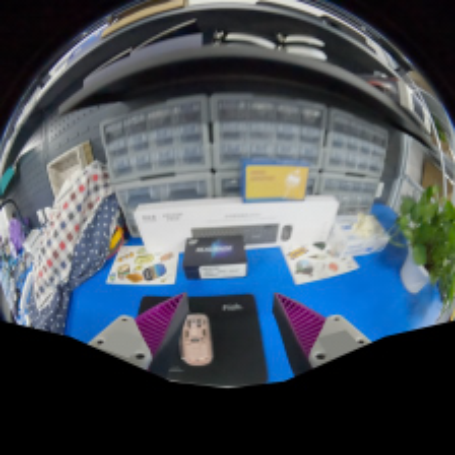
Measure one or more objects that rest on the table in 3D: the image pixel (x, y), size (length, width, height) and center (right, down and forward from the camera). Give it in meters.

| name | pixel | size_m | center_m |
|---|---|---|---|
| black box | [224, 256] | [0.139, 0.086, 0.056] | [-0.030, 0.079, 0.423] |

